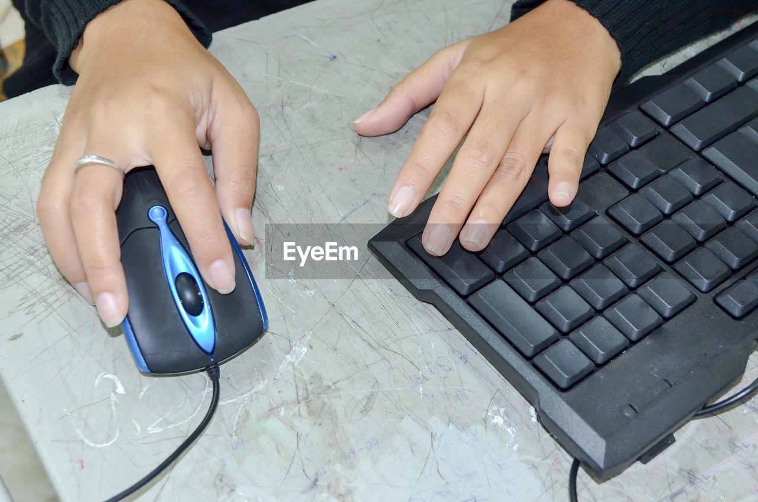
Let me check the distance from the silver ring @ (96,161) to the keyboard key @ (514,318). I need it in centimeters. Just the number.

18.7

What distance is the mouse button @ (156,308) from the camera at, in centimeters? Just the number.

39.9

Determine whether the silver ring @ (96,161) is positioned at a distance of less than 80 centimetres from the camera.

yes

So how far away from us is the computer mouse @ (178,289) in this picture, in centimeters? Just the number.

40.4

From this vantage point, how far off is the keyboard key @ (514,318), in centimeters? Just the number.

40.1

Compare the depth of point (625,12) and point (672,158); which is closer to the camera?

point (672,158)

how far away is point (678,312) from the camera in this shot
I need it in centimeters. Just the number.

40.5

How far back from the lens is point (28,212), in centimeters? Just the number.

46.5

